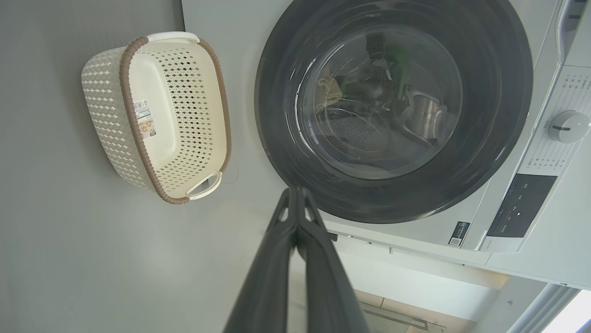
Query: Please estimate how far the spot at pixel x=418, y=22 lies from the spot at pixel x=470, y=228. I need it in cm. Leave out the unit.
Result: 40.1
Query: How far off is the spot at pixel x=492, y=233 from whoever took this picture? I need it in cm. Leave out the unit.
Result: 44.1
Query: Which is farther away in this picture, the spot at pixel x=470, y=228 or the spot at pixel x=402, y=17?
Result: spot at pixel x=470, y=228
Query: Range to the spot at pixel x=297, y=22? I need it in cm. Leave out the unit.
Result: 39.9
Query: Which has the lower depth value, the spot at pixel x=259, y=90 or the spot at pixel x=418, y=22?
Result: spot at pixel x=418, y=22
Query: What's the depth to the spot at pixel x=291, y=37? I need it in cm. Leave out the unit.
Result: 41.4
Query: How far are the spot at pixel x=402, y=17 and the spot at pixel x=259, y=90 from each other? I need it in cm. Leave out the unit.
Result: 28.5
